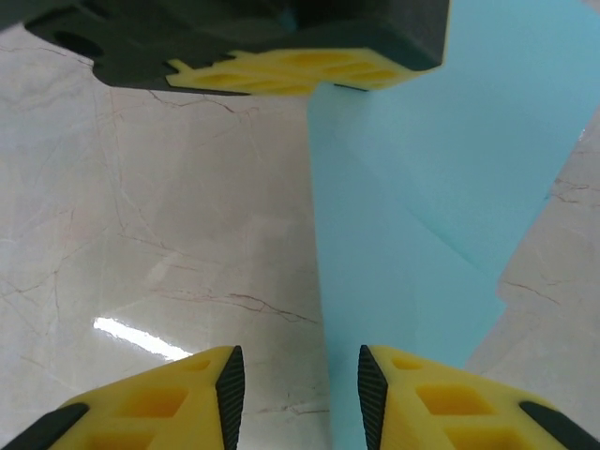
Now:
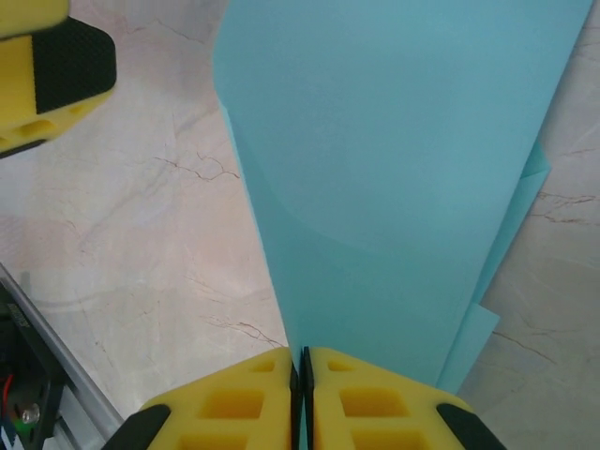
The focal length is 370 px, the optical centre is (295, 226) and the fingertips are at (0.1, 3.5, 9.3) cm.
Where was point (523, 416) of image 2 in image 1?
[537, 347]
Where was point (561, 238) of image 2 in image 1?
[567, 214]
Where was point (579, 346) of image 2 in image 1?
[575, 291]
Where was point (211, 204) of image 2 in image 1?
[179, 139]
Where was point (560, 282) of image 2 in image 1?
[565, 246]
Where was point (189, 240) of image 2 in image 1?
[133, 184]
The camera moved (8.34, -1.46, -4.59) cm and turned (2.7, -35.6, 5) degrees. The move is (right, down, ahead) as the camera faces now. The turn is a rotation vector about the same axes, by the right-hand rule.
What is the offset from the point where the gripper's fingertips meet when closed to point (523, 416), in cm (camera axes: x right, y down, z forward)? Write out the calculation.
Match in image 1: (537, 347)
Lens distortion: small
Without the rotation = (537, 347) rotated by (-2.7, 35.6, -5) degrees = (1318, 479)
Shift in x = 1318 − 523 = 795 px
Pixels from centre = 1318 − 295 = 1023 px
Depth = (focal length × move right − pixels from centre × move ahead) / shift = (370 × 8.34 − 1023 × (-4.59)) / 795 = (3085.8 − (-4695.57)) / 795 = 7781.37 / 795 = 9.8 cm
Right of the camera = (x − centre x) × depth / focal length = (523 − 295) × 9.8 / 370 = 6.0 cm
Down from the camera = (y − centre y) × depth / focal length = (416 − 226) × 9.8 / 370 = 5.0 cm
From the fingertips = (right, down, depth) − fingertips = (6.0, 5.0, 9.8) − (0.1, 3.5, 9.3) = (5.9, 1.5, 0.5) cm
Is that point where the fingertips would close? no
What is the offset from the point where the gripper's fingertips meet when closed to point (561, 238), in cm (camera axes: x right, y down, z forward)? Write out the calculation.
Match in image 1: (567, 214)
Lens distortion: small
Without the rotation = (567, 214) rotated by (-2.7, 35.6, -5) degrees = (1414, 145)
Shift in x = 1414 − 561 = 853 px
Pixels from centre = 1414 − 295 = 1119 px
Depth = (focal length × move right − pixels from centre × move ahead) / shift = (370 × 8.34 − 1119 × (-4.59)) / 853 = (3085.8 − (-5136.21)) / 853 = 8222.01 / 853 = 9.6 cm
Right of the camera = (x − centre x) × depth / focal length = (561 − 295) × 9.6 / 370 = 6.9 cm
Down from the camera = (y − centre y) × depth / focal length = (238 − 226) × 9.6 / 370 = 0.3 cm
From the fingertips = (right, down, depth) − fingertips = (6.9, 0.3, 9.6) − (0.1, 3.5, 9.3) = (6.8, -3.2, 0.3) cm
Is that point where the fingertips would close? no
